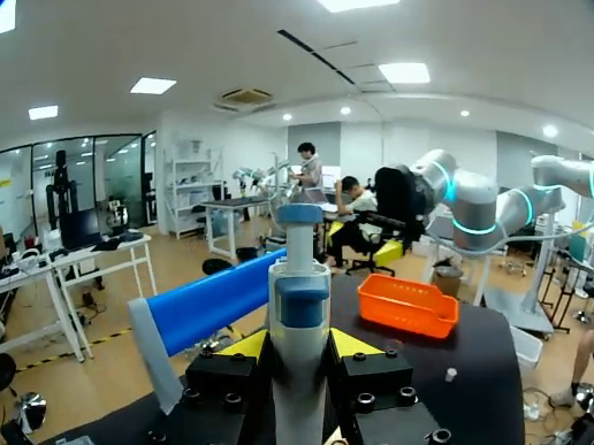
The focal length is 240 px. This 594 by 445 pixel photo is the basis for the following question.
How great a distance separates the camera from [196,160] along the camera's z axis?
443.1 cm

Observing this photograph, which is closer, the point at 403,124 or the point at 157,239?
the point at 157,239

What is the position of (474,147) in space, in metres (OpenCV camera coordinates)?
(3.717, -1.653, 3.972)

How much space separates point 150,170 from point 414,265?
577.2 cm

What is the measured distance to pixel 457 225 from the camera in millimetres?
434

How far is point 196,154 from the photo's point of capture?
450.3 centimetres

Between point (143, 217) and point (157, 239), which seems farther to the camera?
point (143, 217)

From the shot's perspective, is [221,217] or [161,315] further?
[221,217]

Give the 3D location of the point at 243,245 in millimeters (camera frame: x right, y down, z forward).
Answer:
(-872, 371, 3914)

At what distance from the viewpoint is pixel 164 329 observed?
0.221 m

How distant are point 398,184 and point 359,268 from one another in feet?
8.398

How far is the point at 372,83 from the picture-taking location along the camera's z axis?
3.133m

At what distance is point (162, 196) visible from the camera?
4376 mm

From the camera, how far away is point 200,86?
10.468 ft

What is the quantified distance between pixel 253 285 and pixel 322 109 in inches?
198.40

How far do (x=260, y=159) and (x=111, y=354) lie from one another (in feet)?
18.310

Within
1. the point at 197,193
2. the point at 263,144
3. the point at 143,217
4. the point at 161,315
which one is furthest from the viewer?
the point at 263,144

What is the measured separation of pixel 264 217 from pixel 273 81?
11.220ft

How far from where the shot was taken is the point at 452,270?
2.152 m

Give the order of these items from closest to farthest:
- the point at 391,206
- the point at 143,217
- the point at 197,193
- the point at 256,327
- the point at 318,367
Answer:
the point at 318,367
the point at 391,206
the point at 256,327
the point at 197,193
the point at 143,217

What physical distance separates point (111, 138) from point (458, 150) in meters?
7.580

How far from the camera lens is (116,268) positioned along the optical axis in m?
1.376

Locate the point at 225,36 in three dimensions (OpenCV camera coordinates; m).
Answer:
(-0.708, -1.883, 1.837)
